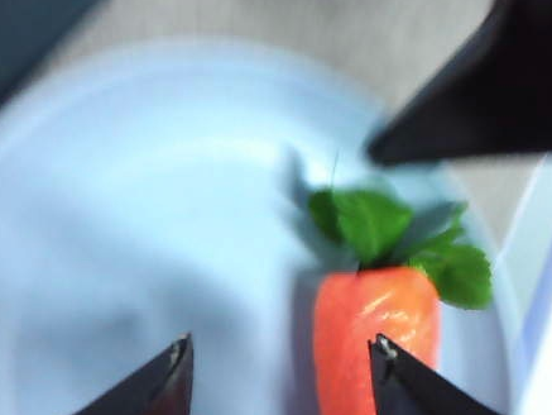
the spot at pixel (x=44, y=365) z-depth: 19.6 cm.
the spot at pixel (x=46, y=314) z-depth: 20.2 cm.
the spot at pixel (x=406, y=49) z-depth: 34.6 cm.
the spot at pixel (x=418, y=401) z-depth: 9.7 cm.
